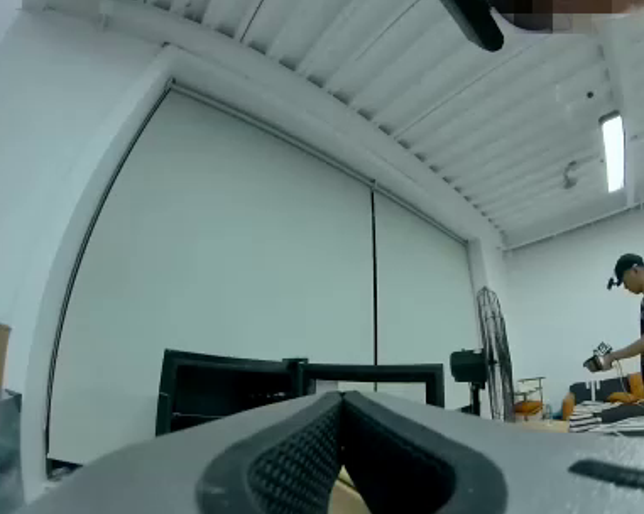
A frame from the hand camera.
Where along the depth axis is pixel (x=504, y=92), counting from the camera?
162 centimeters
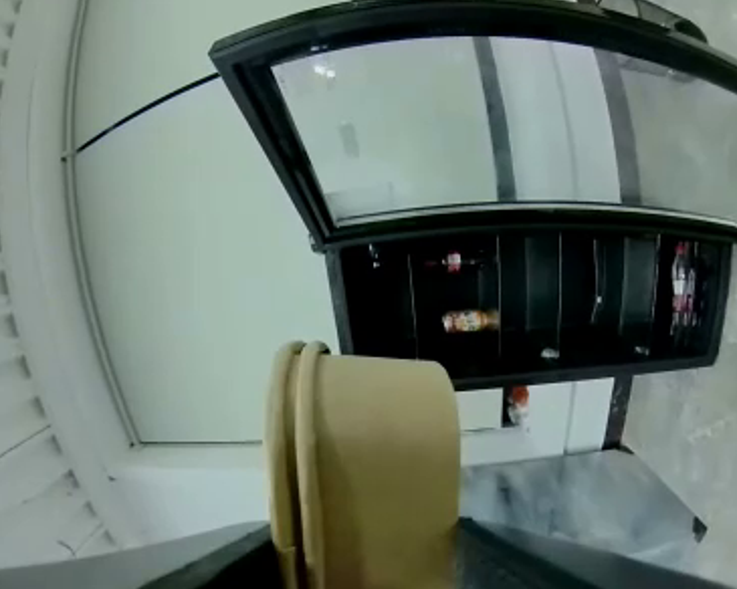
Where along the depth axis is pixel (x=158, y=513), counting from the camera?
136 centimeters
